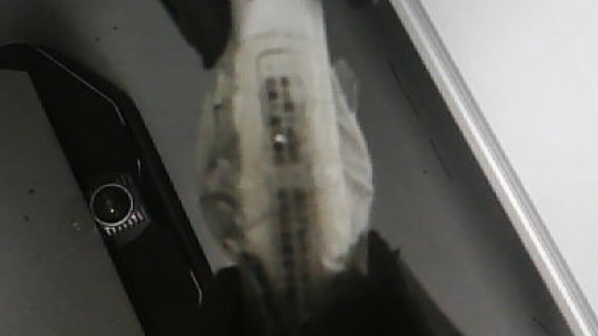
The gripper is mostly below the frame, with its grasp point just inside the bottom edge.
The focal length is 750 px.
horizontal and vertical fingertip correction for the barrel located at [278, 104] = 7 millimetres to the left, 32 millimetres up
